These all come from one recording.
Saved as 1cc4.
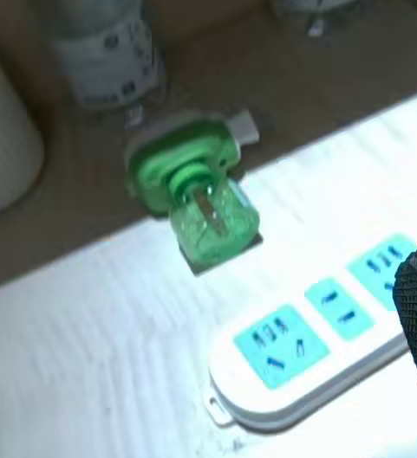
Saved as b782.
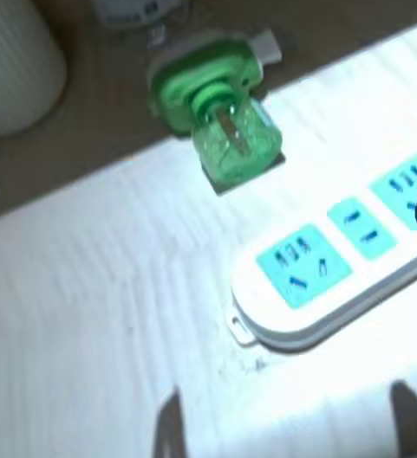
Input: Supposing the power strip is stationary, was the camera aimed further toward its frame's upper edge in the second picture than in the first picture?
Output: No
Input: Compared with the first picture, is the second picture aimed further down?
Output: Yes
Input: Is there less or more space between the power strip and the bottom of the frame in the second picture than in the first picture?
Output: More
